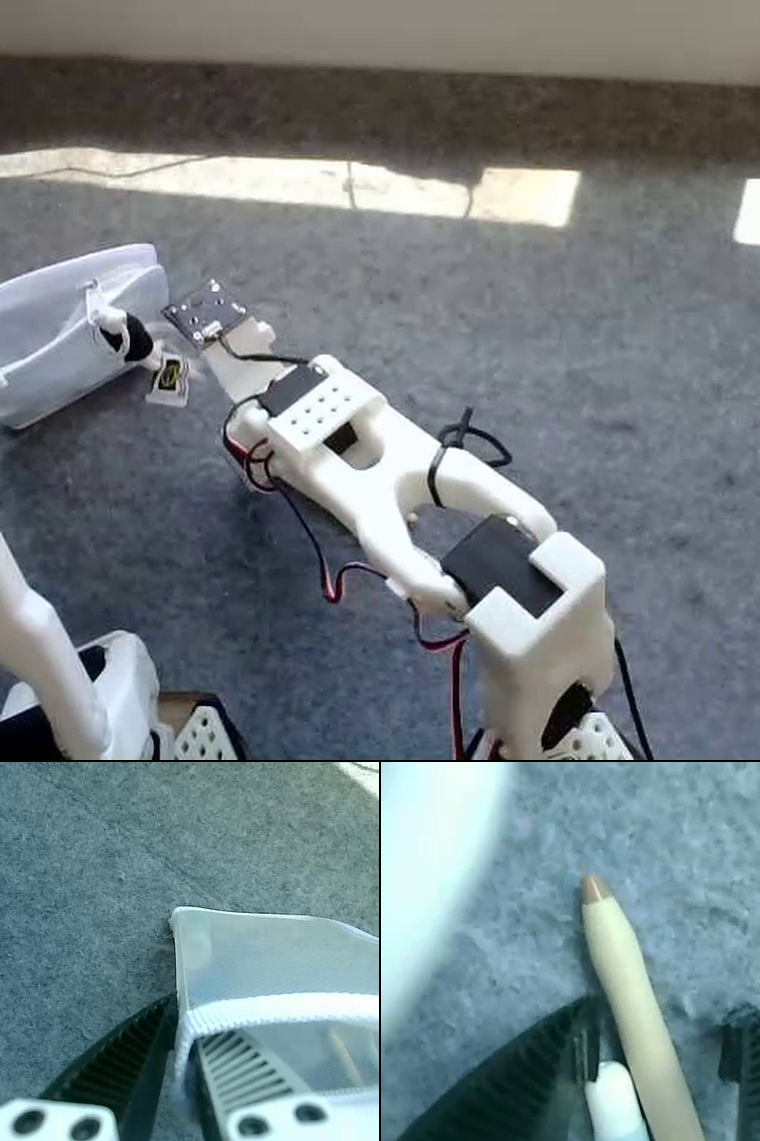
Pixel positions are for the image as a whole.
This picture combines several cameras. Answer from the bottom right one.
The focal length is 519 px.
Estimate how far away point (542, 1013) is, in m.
0.12
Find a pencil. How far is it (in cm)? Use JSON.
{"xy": [628, 970], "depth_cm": 11.5}
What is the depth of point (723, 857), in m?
0.12
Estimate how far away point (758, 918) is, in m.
0.12
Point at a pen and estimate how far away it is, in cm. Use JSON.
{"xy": [620, 1126], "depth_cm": 11.8}
